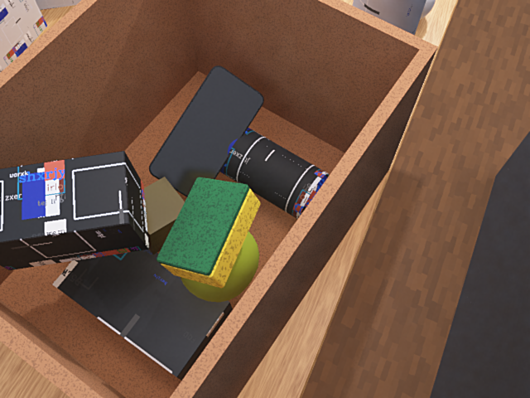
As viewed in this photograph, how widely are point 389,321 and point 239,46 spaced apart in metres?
0.893

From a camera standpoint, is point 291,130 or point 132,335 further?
point 291,130

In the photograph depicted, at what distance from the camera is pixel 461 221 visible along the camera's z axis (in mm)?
1447

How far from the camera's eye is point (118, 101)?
63.1 cm

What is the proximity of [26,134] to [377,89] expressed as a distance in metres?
0.348

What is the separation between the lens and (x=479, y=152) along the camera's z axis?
154.0cm

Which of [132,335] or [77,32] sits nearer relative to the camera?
[77,32]

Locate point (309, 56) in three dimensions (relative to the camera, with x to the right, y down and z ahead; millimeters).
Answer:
(47, -151, 587)

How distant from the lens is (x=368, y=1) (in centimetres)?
66.0

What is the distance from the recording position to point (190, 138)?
620 millimetres

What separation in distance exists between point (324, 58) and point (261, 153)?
124 millimetres

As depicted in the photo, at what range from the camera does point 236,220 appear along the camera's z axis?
48.2 centimetres

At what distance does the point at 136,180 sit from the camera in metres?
0.503

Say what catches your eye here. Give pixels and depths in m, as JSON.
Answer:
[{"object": "box", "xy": [70, 211], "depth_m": 0.450}, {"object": "jar", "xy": [273, 172], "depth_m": 0.613}]

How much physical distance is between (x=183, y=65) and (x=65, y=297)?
0.318 meters

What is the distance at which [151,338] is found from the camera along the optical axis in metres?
0.553

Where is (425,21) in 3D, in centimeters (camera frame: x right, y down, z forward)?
(23.0, -25.5, 79.5)
